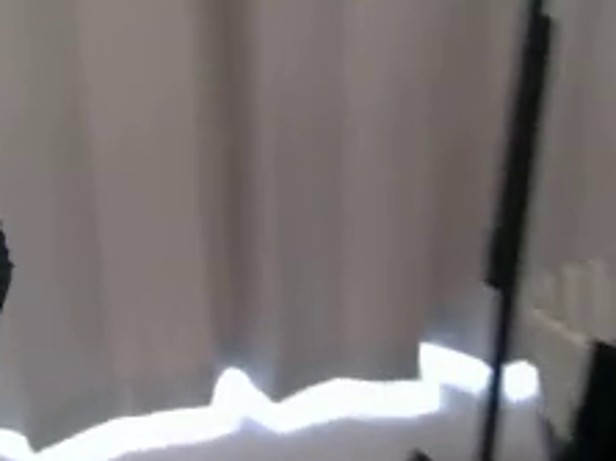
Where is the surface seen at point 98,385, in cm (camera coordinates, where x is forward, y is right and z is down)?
(147.1, -35.4, 25.8)

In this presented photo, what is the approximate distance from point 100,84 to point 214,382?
561 millimetres

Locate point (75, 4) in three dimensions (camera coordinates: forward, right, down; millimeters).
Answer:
(1206, -314, -301)

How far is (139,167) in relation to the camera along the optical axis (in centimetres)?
133.8

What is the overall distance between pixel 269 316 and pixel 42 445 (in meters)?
0.424

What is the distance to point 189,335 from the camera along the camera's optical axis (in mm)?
1491

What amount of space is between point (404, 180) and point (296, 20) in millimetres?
328

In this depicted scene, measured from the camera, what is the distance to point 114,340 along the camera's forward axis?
4.764 feet

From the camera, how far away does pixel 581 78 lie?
4.907 ft

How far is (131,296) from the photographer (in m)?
1.427

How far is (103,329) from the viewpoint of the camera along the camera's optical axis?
1.439 m

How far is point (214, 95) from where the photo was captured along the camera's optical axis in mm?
1326

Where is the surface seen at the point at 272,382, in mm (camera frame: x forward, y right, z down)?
(1578, -70, 270)

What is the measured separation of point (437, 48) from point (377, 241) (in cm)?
33.2

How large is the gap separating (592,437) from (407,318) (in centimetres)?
80.1

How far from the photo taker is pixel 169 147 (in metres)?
1.337

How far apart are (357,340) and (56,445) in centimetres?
54.4

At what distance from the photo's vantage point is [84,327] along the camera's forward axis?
1.425 m
